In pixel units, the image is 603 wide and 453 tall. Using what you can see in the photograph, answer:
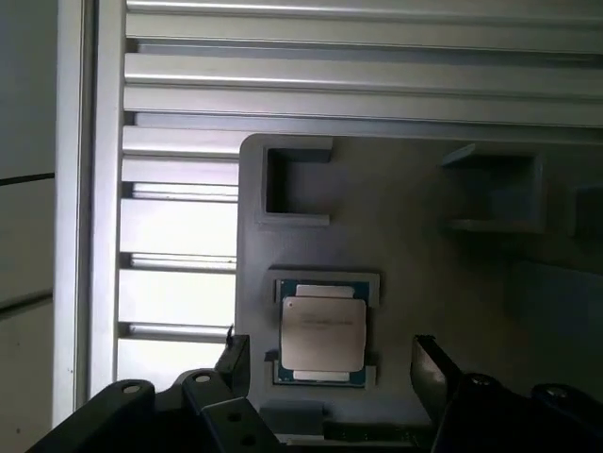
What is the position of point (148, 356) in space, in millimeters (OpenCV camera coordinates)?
(-88, 72, 212)

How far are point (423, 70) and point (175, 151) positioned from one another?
144 millimetres

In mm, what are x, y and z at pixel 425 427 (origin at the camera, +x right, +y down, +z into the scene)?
(68, 108, 204)

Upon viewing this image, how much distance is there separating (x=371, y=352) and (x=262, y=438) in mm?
139

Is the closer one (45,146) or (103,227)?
(103,227)

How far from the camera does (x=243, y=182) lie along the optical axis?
200 mm

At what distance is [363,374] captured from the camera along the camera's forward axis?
191 millimetres

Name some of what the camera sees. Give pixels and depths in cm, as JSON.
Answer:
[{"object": "cpu", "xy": [322, 332], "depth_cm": 18.7}, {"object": "grey tray", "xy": [415, 245], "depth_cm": 19.9}]

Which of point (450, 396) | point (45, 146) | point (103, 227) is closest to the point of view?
point (450, 396)

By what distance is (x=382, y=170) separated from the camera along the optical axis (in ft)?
0.650

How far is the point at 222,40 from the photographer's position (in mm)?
204

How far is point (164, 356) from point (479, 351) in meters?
0.176

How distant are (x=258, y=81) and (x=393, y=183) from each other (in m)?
0.093

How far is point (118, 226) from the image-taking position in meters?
0.209

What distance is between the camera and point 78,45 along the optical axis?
203 millimetres

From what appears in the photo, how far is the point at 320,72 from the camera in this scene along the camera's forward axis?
0.669 ft

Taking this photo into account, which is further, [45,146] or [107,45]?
[45,146]

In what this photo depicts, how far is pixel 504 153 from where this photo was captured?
0.533 ft
